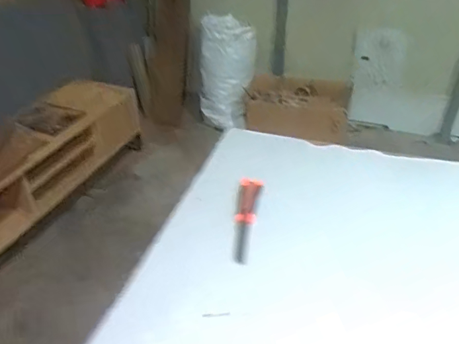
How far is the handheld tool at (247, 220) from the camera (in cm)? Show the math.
Edge pixels: (254, 179), (235, 262)
Physical size across the view: about 15.8 cm
Apparent size = sqrt((254 - 235)^2 + (262 - 179)^2) = 85 px
Focal length: about 420 px
Depth = focal length * physical size / apparent size = 420 * 15.8 / 85 = 78.1 cm
